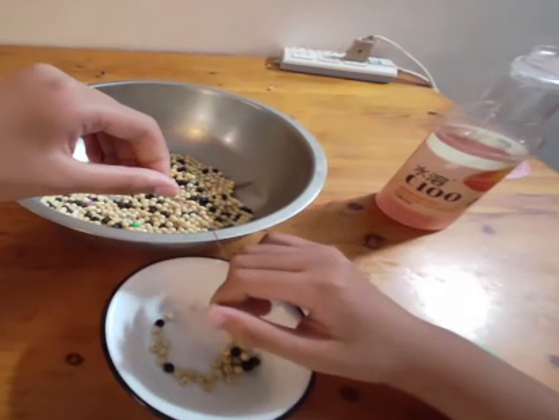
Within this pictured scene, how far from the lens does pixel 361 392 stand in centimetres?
29.5

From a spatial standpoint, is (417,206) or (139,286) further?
(417,206)

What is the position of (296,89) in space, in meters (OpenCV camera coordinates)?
(0.025, -0.226, 0.615)

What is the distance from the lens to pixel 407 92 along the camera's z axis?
0.672 m

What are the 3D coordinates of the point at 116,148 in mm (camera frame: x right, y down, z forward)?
(-74, -37, 185)

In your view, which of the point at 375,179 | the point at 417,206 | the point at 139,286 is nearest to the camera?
the point at 139,286

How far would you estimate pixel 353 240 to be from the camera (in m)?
0.395

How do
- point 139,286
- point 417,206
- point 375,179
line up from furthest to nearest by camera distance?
point 375,179 → point 417,206 → point 139,286

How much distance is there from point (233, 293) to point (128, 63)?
531 mm

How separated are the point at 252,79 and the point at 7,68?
1.139 feet

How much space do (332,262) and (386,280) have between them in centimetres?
14.0

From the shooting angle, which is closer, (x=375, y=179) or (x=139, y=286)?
(x=139, y=286)

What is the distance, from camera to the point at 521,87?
32.6 centimetres

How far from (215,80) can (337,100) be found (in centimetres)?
17.0

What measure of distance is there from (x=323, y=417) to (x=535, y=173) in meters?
0.428

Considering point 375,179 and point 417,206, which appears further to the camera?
point 375,179

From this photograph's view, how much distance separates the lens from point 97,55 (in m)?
0.568

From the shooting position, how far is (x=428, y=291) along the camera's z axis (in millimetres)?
375

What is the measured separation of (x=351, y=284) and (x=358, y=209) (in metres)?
0.213

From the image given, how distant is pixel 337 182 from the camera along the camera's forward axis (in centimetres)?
45.4

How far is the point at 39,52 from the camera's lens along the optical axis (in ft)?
1.700

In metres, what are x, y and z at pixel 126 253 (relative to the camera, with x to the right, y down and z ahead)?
(-0.112, 0.045, 0.309)

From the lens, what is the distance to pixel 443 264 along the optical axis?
1.318ft
